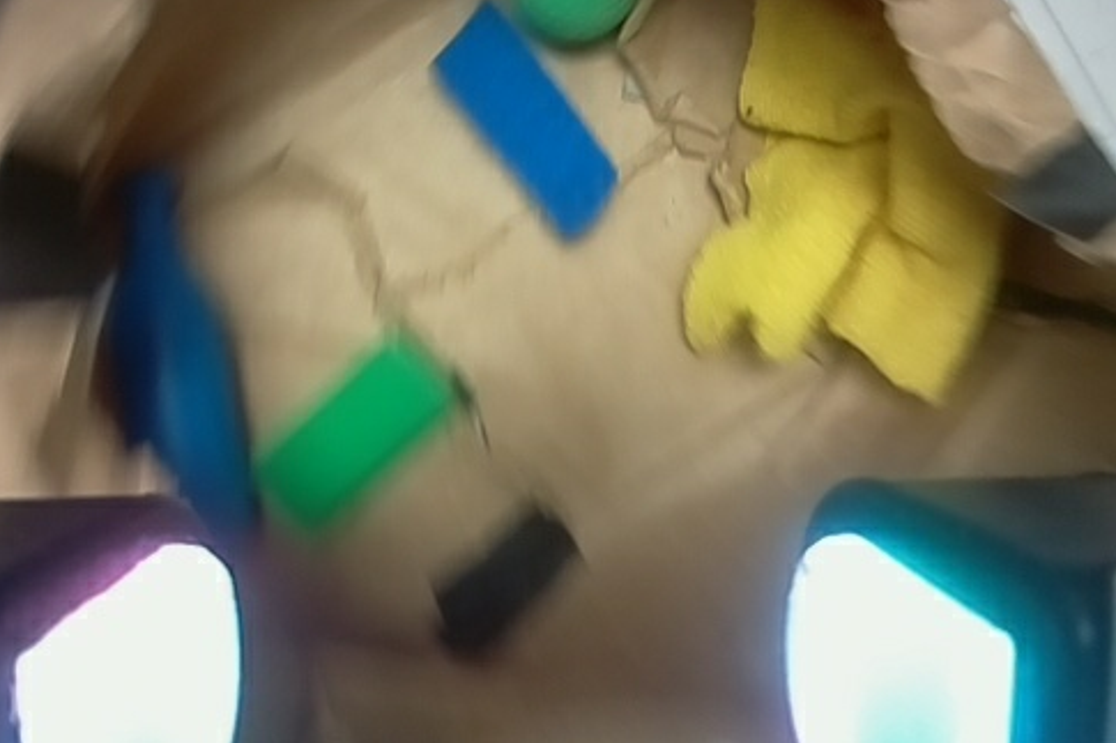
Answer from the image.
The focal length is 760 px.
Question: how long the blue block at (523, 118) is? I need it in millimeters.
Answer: 68 mm

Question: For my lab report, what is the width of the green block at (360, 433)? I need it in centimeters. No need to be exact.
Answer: 3 cm

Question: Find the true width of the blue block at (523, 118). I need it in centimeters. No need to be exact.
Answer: 3 cm

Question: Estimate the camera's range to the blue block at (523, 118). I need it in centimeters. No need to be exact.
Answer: 23 cm

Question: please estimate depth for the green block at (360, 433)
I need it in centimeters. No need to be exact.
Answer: 22 cm

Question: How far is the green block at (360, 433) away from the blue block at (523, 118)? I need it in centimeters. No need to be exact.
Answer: 10 cm

